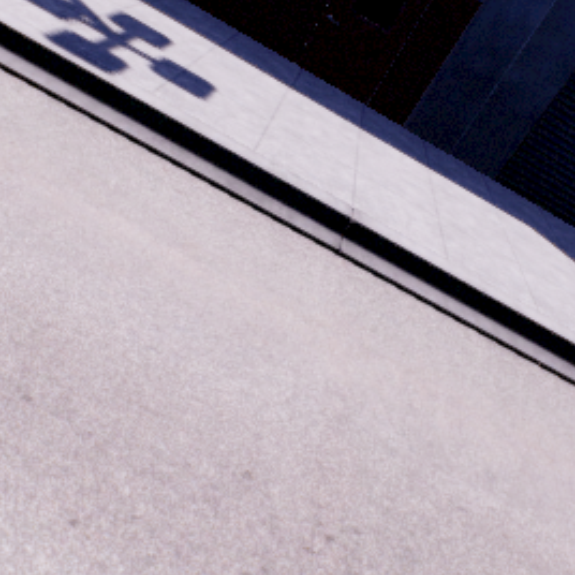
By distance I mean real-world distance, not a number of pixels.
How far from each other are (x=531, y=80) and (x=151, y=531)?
1053cm

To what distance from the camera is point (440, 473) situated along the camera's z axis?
5049 millimetres

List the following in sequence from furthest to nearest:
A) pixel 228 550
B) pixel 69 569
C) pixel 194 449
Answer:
pixel 194 449 > pixel 228 550 > pixel 69 569

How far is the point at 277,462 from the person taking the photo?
4.32 meters

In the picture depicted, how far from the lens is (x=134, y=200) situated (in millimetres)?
5854

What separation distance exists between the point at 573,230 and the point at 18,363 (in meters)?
10.8

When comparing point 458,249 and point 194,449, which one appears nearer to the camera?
point 194,449

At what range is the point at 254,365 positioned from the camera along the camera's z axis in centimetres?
493

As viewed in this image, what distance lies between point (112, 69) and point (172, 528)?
17.1 ft

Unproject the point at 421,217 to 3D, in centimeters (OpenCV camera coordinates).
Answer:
(169, -91, 847)

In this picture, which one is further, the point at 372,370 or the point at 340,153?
the point at 340,153

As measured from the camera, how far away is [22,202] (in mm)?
5043

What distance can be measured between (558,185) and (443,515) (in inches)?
379

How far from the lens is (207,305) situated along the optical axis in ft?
17.1

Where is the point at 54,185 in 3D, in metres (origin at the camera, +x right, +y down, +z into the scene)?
(-1.82, -0.83, 5.43)

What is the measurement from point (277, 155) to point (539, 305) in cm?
356

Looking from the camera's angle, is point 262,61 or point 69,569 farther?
point 262,61

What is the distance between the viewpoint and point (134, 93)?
22.7 ft

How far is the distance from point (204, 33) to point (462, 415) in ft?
23.7

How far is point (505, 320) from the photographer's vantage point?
761cm

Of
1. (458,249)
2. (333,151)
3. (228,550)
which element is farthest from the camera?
(333,151)

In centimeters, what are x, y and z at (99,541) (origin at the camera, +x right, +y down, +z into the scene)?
(-85, 113, 335)

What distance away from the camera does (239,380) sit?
4722 mm
